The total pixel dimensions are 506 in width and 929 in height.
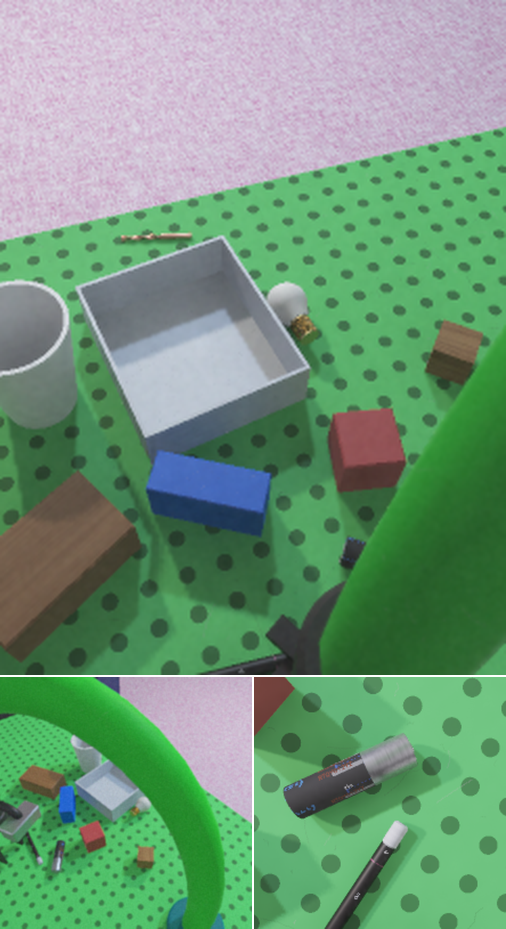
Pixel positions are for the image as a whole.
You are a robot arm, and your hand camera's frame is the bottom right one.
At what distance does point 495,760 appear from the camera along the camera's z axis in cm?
12.8

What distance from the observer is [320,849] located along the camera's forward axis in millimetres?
136

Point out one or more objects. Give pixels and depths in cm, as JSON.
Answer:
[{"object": "pen", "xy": [335, 926], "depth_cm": 12.5}, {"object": "battery", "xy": [350, 776], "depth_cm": 11.7}]

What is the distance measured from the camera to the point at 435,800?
0.131 metres

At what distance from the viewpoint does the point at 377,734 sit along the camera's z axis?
0.440ft

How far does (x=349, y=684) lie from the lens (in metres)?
0.136

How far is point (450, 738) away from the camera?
13.1cm
